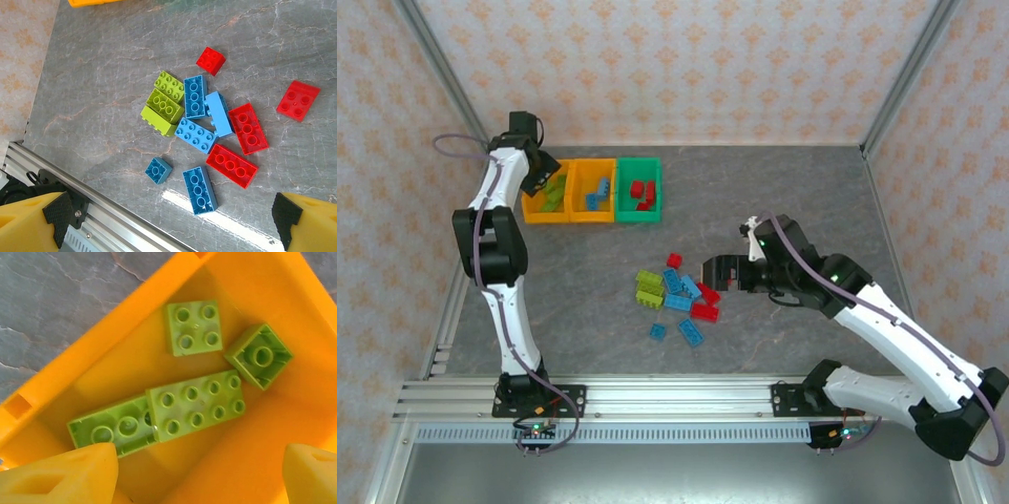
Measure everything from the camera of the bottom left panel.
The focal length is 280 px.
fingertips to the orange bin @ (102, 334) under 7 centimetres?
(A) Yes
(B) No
(A)
